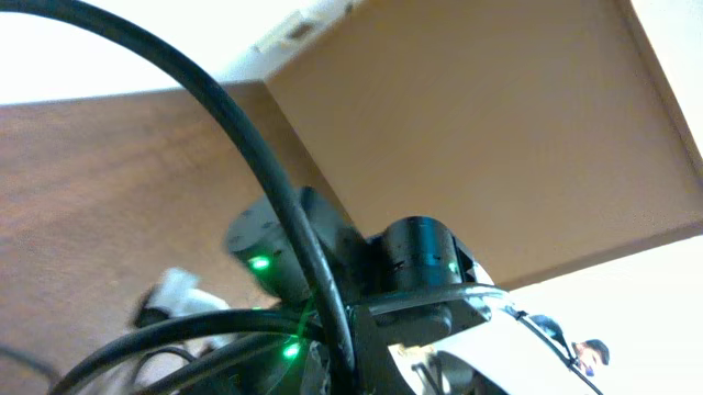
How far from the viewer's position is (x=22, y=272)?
37.0 cm

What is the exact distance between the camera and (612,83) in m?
0.768

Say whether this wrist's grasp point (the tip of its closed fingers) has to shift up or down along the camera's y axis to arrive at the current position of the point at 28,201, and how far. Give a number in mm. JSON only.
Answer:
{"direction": "up", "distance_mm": 30}

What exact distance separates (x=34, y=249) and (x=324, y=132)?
0.716 meters

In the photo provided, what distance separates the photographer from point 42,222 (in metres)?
0.404

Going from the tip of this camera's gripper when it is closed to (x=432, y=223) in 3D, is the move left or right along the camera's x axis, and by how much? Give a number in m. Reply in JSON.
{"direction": "right", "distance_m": 0.061}

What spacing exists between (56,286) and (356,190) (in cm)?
73.3

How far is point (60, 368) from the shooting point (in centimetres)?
36.0

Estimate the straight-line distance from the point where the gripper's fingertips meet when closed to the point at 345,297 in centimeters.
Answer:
13.8

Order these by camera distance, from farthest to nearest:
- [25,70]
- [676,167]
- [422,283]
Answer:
[676,167] → [25,70] → [422,283]

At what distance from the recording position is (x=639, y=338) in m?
1.749

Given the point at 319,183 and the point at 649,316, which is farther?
the point at 649,316

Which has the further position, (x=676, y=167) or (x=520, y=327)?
(x=676, y=167)

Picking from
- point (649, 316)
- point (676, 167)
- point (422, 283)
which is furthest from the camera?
point (649, 316)

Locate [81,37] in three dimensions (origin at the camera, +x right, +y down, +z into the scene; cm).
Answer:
(-31.0, -18.4, 40.4)

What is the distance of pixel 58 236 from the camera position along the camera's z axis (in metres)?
0.412

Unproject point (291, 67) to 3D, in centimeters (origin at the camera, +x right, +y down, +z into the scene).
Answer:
(-16.6, -35.8, 97.4)

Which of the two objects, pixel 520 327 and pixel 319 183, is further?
pixel 319 183

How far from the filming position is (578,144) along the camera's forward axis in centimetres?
82.4

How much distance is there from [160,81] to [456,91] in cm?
64.4

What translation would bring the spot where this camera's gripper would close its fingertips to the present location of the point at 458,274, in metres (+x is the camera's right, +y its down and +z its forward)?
(0.076, 0.020, 0.155)

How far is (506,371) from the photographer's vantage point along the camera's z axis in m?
0.295

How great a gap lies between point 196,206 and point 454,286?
498mm

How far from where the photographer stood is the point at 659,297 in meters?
1.660

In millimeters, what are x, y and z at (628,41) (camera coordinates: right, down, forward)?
(579, -329, 738)

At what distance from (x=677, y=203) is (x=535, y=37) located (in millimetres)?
495

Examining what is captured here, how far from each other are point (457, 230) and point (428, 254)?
0.768 m
